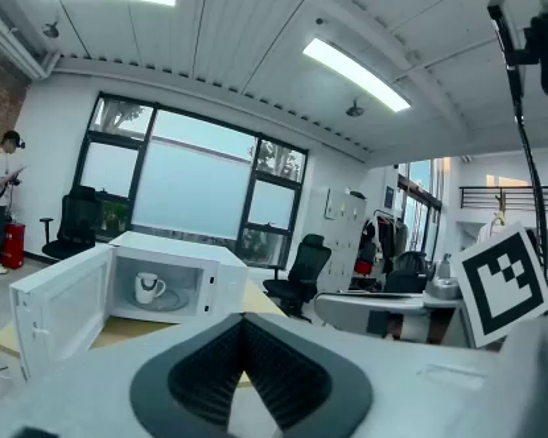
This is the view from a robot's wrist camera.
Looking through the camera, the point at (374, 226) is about 141 inches away.
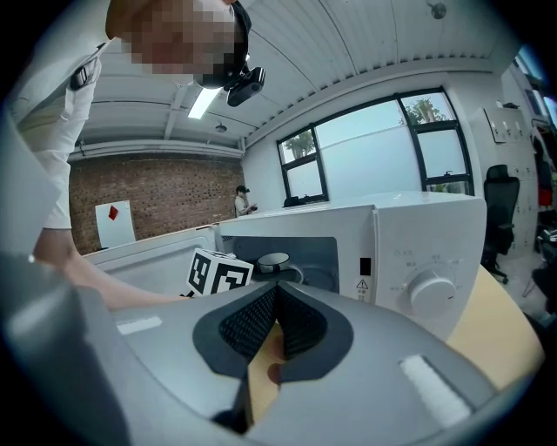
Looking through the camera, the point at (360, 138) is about 71 inches away.
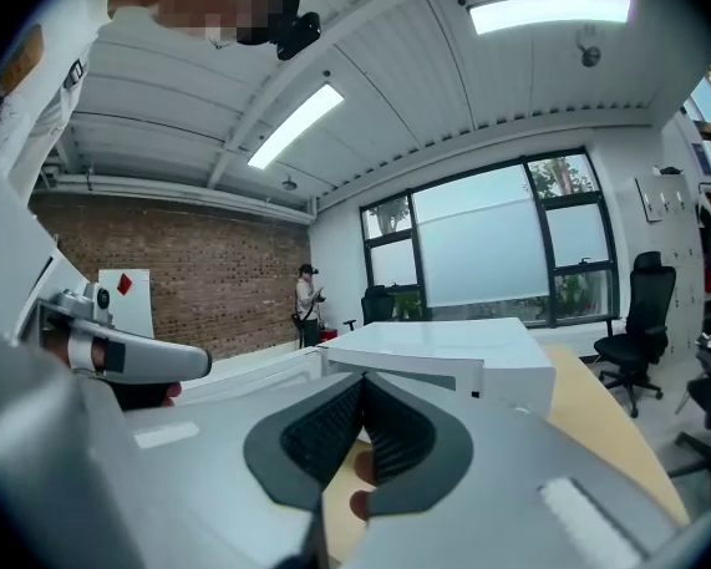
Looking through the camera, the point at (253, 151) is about 72 inches away.
